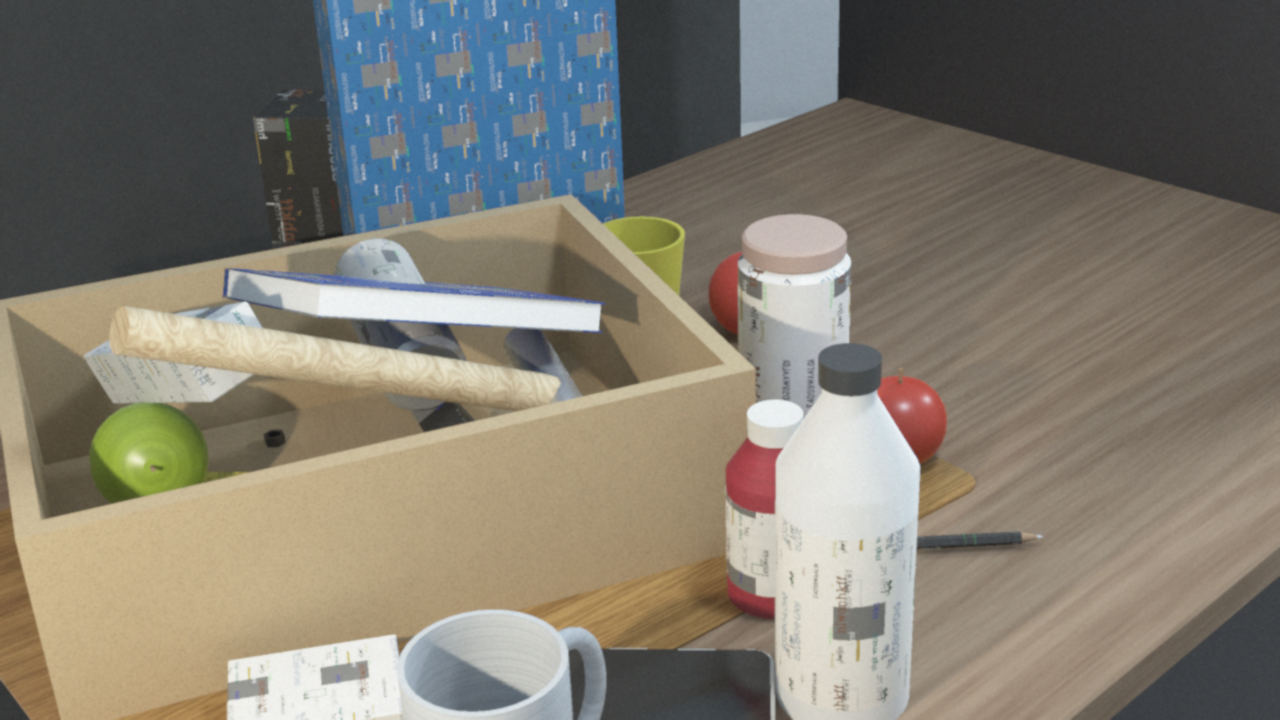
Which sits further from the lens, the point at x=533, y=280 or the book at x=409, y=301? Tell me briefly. The point at x=533, y=280, it's more distant.
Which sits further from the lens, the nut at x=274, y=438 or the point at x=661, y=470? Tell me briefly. The nut at x=274, y=438, it's more distant.
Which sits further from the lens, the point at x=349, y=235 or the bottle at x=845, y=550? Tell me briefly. The point at x=349, y=235, it's more distant.
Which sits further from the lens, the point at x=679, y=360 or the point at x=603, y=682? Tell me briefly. The point at x=679, y=360, it's more distant.
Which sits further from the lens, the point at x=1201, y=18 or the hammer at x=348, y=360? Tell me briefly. The point at x=1201, y=18, it's more distant.
